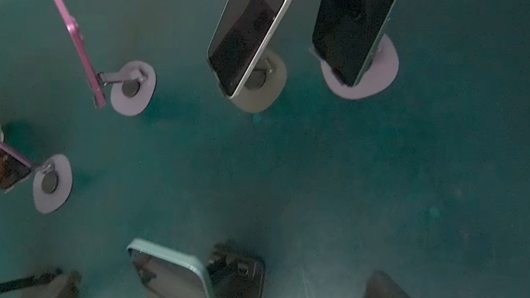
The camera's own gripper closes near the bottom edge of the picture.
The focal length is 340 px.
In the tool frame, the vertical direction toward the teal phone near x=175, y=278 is down.
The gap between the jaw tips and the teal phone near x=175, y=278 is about 19.1 centimeters.
